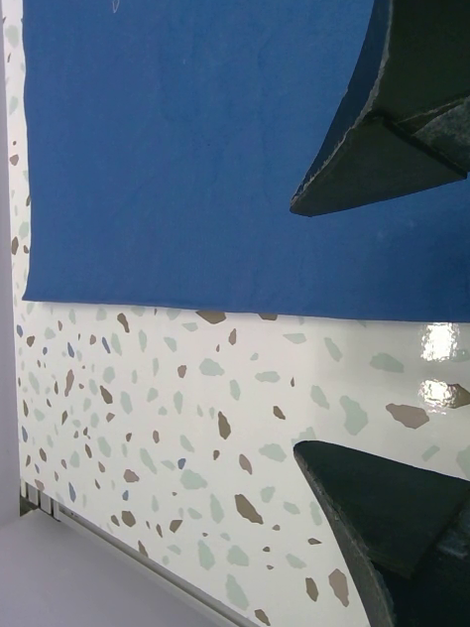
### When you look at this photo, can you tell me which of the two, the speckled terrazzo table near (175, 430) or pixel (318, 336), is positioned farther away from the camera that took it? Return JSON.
{"result": "speckled terrazzo table near (175, 430)"}

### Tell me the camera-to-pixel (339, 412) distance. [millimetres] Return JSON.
{"result_mm": 223}

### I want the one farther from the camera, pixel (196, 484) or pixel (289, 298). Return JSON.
{"result": "pixel (196, 484)"}

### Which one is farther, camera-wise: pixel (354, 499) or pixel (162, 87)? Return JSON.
{"result": "pixel (162, 87)"}

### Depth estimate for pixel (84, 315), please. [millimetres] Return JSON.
{"result_mm": 363}

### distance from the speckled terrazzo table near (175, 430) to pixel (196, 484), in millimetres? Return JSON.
{"result_mm": 44}

